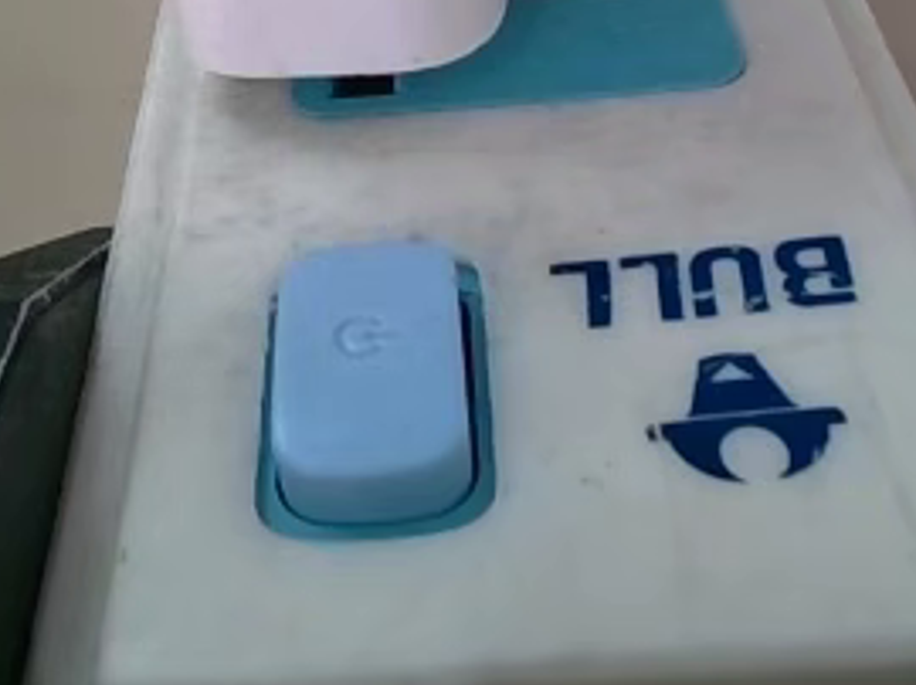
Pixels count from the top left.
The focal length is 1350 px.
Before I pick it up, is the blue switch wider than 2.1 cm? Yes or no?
no
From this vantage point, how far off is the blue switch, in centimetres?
7.2 cm
